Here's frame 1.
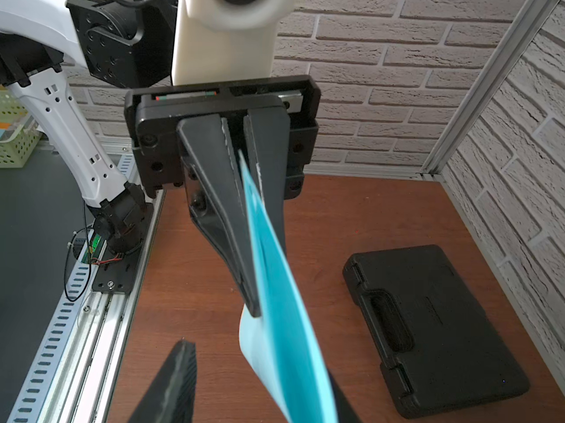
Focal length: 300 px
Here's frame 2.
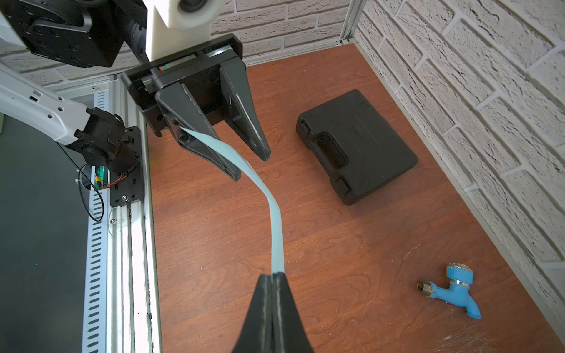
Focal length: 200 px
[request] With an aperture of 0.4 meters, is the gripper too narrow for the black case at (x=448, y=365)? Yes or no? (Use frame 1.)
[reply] no
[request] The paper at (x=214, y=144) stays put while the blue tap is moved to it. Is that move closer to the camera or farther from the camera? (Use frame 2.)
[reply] closer
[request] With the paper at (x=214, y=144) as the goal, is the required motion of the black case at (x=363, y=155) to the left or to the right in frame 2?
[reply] left
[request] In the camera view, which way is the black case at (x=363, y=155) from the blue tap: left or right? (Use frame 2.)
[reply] left
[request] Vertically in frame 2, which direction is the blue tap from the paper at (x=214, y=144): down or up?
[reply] down
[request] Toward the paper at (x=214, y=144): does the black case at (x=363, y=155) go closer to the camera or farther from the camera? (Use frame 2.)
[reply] closer
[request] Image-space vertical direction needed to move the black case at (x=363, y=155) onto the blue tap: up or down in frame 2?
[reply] down
